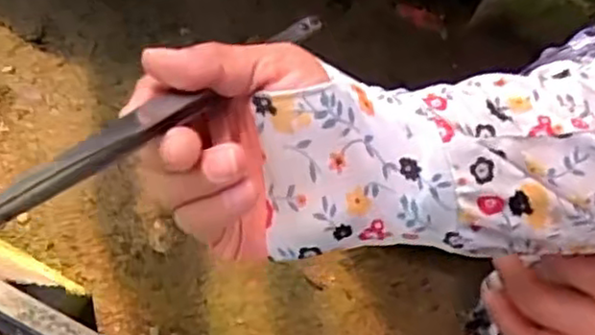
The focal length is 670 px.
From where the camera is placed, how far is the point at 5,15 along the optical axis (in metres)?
0.836

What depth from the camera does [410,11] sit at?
2.790 feet

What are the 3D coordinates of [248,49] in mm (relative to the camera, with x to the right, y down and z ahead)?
(-22, -52, 291)

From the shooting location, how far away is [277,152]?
0.297 metres

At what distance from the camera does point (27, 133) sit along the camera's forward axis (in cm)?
81.3

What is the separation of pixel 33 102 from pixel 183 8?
226mm

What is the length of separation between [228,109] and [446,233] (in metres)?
0.112

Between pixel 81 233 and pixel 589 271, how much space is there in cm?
57.7

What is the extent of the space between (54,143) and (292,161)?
23.10 inches

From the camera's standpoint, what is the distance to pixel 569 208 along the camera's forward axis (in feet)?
1.013

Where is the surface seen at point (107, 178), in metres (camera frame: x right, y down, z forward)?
(-0.234, 0.013, 0.806)

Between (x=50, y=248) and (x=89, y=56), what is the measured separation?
9.63 inches

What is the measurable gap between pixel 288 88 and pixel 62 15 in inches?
25.46

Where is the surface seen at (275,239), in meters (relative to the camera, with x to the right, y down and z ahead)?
(-0.011, 0.032, 0.307)

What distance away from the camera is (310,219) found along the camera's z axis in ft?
0.989

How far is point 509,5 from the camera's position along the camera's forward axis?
77.1 cm

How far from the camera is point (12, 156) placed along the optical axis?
0.797m

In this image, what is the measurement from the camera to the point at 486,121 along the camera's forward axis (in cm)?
30.8
